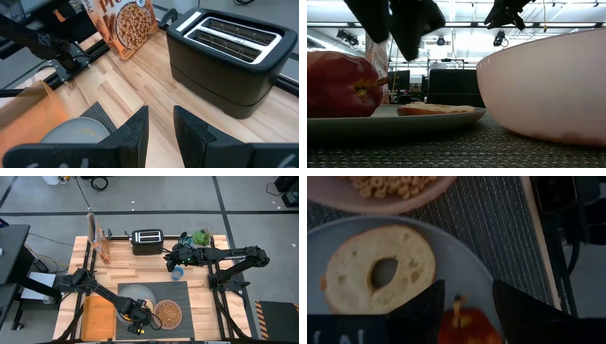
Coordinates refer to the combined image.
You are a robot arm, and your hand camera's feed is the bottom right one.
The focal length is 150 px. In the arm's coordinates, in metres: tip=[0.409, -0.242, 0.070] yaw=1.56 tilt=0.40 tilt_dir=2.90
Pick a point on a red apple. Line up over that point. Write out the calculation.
Red apple: pixel (466, 327)
Where the gripper would land: (461, 280)
Offset right in the picture ~ 0.001 m
Offset up in the picture ~ -0.044 m
Picture right, in the arm's axes = (cos(yaw), sin(yaw)) = (cos(1.56), sin(1.56)) = (0.011, 1.000)
Picture up, in the arm's axes = (-sin(yaw), cos(yaw)) = (-1.000, 0.011)
Move = offset right * picture right + offset up * picture up = 0.001 * (0.011, 1.000) + (-0.044) * (-1.000, 0.011) = (0.044, 0.001) m
New position = tip + move = (0.409, -0.242) + (0.044, 0.001) = (0.453, -0.241) m
Length of the move = sqrt(0.044**2 + 0.001**2) = 0.044 m
Lined up to begin with (within 0.02 m)? 0.044 >= 0.02, so no
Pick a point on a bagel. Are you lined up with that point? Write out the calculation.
Bagel: pixel (379, 270)
Where the gripper would land: (461, 280)
Offset right in the picture ~ -0.086 m
Offset up in the picture ~ 0.013 m
Picture right, in the arm's axes = (cos(yaw), sin(yaw)) = (cos(1.56), sin(1.56)) = (0.011, 1.000)
Picture up, in the arm's axes = (-sin(yaw), cos(yaw)) = (-1.000, 0.011)
Move = offset right * picture right + offset up * picture up = -0.086 * (0.011, 1.000) + 0.013 * (-1.000, 0.011) = (-0.014, -0.086) m
New position = tip + move = (0.409, -0.242) + (-0.014, -0.086) = (0.395, -0.328) m
Length of the move = sqrt((-0.014)**2 + (-0.086)**2) = 0.087 m
Lined up (within 0.02 m)? 0.087 >= 0.02, so no
